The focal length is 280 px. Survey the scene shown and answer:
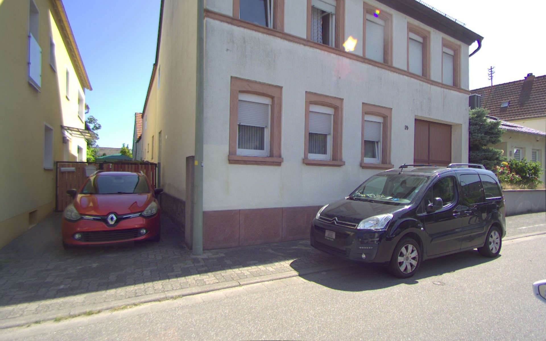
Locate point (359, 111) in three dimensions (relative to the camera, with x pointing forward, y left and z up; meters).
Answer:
(7.73, -2.32, 1.61)

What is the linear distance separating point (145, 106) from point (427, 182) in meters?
20.1

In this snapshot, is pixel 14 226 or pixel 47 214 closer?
pixel 14 226

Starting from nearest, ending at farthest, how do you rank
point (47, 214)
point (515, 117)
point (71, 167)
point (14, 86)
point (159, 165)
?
point (14, 86), point (47, 214), point (71, 167), point (159, 165), point (515, 117)

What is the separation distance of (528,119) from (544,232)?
21697mm

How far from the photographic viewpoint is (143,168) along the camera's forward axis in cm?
1055

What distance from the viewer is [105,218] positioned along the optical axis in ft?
16.8

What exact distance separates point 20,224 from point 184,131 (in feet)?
14.1

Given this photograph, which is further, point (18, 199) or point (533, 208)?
point (533, 208)

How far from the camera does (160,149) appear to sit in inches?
441

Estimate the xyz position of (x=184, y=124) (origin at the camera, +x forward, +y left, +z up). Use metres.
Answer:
(7.01, 2.26, 1.16)

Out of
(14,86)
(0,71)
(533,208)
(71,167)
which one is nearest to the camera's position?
(0,71)

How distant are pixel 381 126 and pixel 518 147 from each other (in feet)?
51.9

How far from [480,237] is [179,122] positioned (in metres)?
7.59

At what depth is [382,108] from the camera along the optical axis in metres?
8.17

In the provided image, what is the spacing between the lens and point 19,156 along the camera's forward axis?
6.27 m

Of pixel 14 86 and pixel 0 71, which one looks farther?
pixel 14 86

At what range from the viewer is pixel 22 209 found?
650 centimetres

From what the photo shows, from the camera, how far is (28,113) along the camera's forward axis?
6882 mm

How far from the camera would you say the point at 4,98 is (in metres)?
5.49

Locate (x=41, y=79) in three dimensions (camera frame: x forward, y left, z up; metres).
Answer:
(7.99, 6.67, 2.54)

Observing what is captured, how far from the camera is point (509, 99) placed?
26155 mm

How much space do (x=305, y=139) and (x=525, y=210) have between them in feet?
39.0
